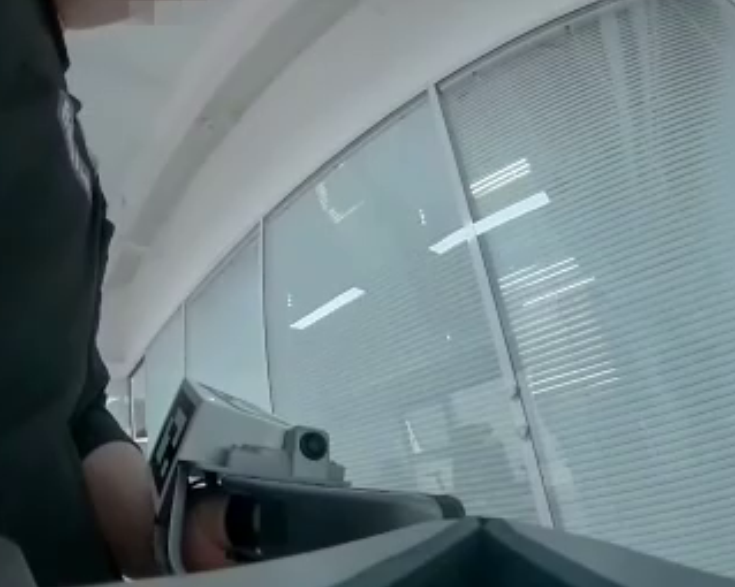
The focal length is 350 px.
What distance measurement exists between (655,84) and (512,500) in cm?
128.9

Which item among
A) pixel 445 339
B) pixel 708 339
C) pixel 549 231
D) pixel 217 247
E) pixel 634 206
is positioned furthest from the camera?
pixel 217 247

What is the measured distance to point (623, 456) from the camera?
22.99 inches

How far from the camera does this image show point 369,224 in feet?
4.520

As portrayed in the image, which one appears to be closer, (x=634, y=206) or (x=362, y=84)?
(x=634, y=206)

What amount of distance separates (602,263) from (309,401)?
116.4cm

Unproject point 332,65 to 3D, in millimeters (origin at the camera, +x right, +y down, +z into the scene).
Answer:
(-253, -1235, 1860)

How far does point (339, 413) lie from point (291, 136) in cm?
147.0

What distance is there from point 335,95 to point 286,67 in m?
0.807

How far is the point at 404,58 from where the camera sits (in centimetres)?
147.6

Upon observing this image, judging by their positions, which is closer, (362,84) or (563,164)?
(563,164)

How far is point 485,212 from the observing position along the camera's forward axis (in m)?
1.026

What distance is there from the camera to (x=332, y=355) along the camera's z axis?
1.346 meters

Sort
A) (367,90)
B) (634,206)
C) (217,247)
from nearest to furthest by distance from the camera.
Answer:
(634,206)
(367,90)
(217,247)

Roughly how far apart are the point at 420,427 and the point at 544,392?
0.405 meters

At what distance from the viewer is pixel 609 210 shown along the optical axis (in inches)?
29.82

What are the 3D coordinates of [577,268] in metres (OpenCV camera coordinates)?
(0.524, -0.082, 0.783)

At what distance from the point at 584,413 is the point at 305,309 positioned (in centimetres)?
117.1

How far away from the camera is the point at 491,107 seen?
1.117 m

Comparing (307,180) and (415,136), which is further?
(307,180)

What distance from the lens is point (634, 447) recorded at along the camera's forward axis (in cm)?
57.1

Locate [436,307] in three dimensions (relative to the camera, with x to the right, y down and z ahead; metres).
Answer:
(0.207, 0.040, 1.061)

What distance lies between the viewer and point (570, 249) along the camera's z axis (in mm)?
809
